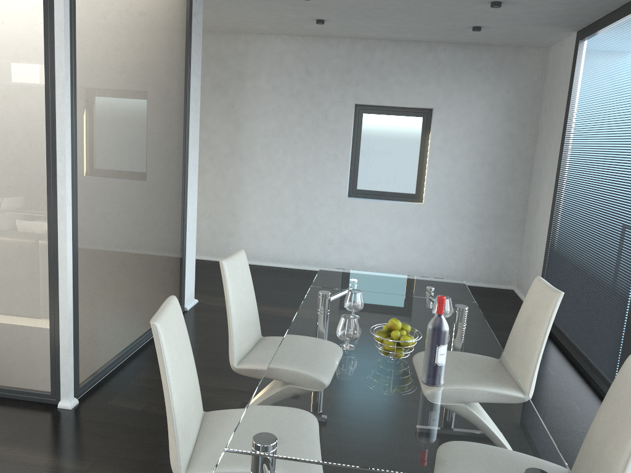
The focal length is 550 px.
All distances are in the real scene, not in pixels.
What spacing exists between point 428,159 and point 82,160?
4.19 meters

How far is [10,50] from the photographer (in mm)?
2776

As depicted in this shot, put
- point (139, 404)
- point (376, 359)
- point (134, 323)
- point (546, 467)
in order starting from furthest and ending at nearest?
point (134, 323), point (139, 404), point (376, 359), point (546, 467)

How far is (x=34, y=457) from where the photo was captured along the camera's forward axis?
8.52 feet

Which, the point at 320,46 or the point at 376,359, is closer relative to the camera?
the point at 376,359

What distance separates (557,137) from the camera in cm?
529

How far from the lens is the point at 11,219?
2.93m

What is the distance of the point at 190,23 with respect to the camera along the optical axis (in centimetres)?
436

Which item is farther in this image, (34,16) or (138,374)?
(138,374)

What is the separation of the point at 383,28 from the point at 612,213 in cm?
286

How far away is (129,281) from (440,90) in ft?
13.4

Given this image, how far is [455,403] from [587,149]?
11.4ft

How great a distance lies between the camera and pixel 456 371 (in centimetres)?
210

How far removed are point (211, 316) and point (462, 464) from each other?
11.4ft

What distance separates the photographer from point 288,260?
6.66m

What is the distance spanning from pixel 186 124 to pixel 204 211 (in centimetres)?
230

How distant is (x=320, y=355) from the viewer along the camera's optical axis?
2.17 meters

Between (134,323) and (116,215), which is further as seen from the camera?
(134,323)

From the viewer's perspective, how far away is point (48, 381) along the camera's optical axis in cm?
307

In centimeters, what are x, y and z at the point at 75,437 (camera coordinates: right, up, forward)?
(-122, -102, 278)

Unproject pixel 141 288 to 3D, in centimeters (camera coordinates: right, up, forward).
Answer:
(-125, -37, 391)

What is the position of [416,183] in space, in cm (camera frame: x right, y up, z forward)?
(120, 64, 652)

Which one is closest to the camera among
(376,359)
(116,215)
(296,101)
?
(376,359)
